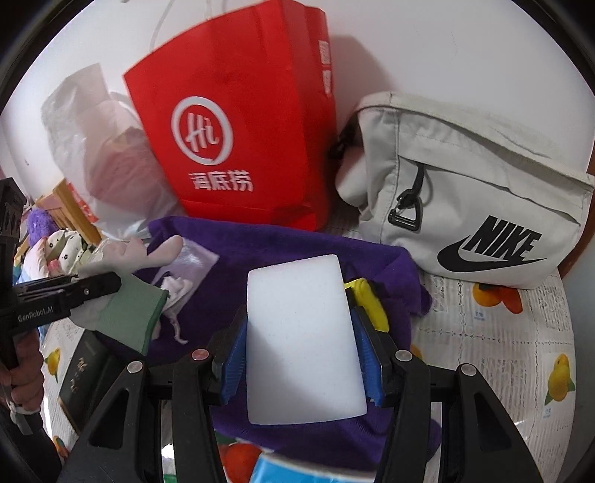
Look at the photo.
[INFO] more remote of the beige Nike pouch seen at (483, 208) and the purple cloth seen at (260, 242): the purple cloth
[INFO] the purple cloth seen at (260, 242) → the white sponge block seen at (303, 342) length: 0.195 m
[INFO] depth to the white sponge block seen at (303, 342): 0.090 m
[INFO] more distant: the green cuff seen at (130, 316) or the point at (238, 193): the point at (238, 193)
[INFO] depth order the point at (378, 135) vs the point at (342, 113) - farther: the point at (342, 113)
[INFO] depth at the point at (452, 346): 0.179 m
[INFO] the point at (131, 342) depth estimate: 0.156 m
